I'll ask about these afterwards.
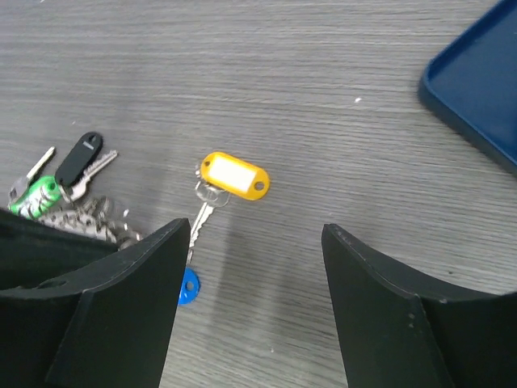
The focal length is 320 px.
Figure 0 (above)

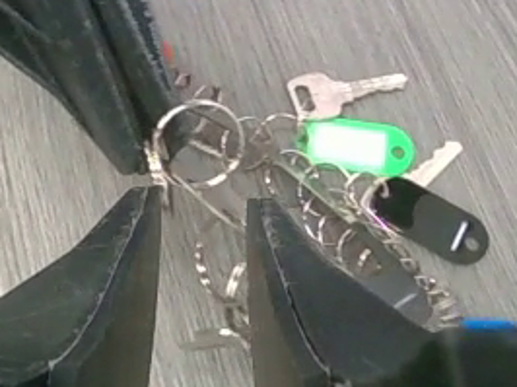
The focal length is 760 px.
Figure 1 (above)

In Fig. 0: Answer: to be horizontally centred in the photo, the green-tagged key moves right.
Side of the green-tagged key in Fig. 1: right.
